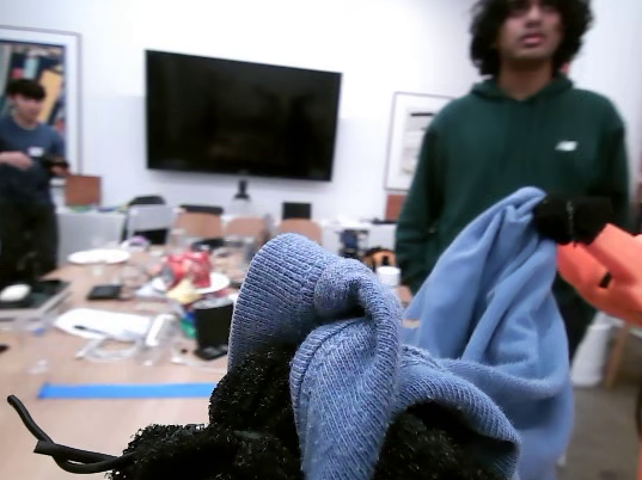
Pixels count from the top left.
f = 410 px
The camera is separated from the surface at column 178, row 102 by 2839mm.
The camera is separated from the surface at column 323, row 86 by 2794mm.
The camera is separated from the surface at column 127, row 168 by 3035mm.
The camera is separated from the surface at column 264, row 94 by 2816mm.
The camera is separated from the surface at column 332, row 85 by 2790mm.
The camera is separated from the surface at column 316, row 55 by 2821mm.
